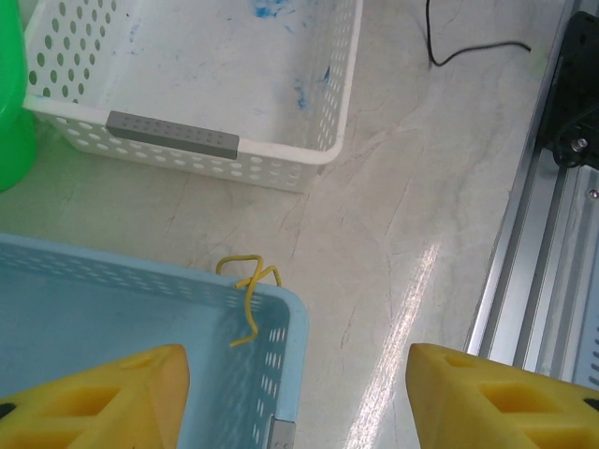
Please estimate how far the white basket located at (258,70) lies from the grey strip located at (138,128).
16.1 cm
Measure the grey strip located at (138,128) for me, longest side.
7.8 cm
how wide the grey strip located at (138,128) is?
1.5 cm
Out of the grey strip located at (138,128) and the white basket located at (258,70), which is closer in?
the grey strip
